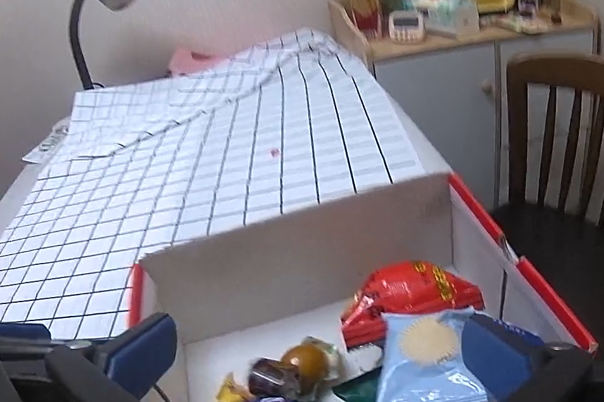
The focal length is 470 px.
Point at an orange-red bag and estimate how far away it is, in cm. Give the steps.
Pixel: (413, 287)
Edge pixels: (342, 317), (462, 278)
Apparent size = √((462 − 342)² + (317 − 278)²) = 126 px
Real size ≈ 9.4 cm
Depth = focal length × real size / apparent size = 470 × 9.4 / 126 = 35.1 cm
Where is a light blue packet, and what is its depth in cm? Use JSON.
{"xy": [413, 390], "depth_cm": 24.3}
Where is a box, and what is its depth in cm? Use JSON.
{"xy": [244, 293], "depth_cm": 41.1}
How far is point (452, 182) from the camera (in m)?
0.39
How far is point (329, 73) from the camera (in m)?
0.93
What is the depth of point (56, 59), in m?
1.10
